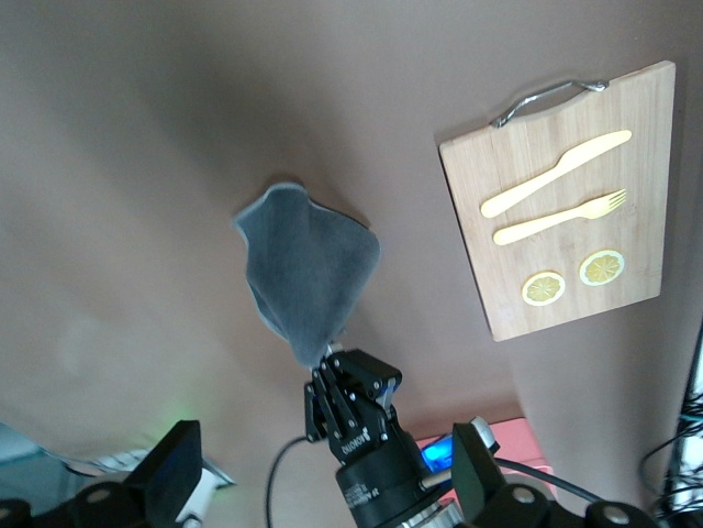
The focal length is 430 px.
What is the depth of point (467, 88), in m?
0.428
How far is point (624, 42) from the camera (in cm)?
40.5
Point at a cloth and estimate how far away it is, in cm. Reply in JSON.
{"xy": [312, 270], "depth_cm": 51.5}
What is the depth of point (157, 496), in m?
0.117
